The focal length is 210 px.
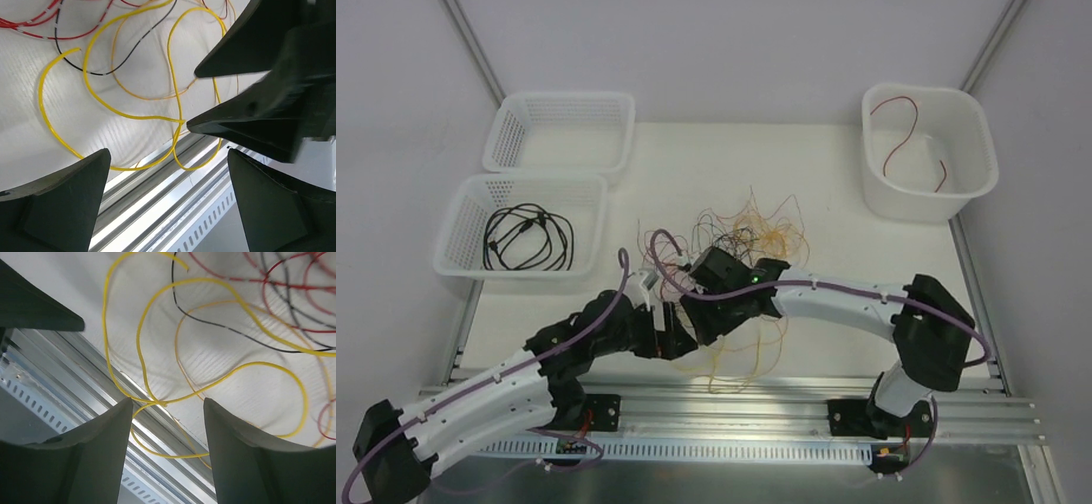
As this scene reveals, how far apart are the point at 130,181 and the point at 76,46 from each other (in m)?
0.14

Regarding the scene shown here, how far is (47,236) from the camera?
0.07m

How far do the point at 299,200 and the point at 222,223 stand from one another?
1.048ft

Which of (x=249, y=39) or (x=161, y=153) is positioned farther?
(x=161, y=153)

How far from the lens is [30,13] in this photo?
0.16 m

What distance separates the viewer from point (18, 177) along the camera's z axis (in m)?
0.16

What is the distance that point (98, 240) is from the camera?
209 millimetres

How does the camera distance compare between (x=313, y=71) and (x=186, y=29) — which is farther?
(x=186, y=29)

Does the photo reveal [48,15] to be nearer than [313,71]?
No

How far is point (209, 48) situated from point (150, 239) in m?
0.25

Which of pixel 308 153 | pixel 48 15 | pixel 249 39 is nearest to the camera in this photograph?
pixel 249 39

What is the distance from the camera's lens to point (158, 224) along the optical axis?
0.26m

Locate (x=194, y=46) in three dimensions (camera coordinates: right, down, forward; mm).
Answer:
(31, -98, 266)

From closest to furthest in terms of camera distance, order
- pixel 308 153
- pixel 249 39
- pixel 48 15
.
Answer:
pixel 249 39
pixel 48 15
pixel 308 153

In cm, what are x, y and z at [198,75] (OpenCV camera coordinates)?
(2.6, -4.5, 19.2)

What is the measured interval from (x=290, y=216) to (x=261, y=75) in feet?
1.14

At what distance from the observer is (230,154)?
141 millimetres

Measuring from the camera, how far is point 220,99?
1.016 ft

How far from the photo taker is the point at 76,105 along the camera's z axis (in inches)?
7.23

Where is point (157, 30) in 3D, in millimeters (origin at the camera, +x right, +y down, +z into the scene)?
(-13, -102, 229)

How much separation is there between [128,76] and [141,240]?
18.5 centimetres

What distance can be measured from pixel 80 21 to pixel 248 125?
0.16 metres

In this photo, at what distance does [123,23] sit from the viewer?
8.02 inches
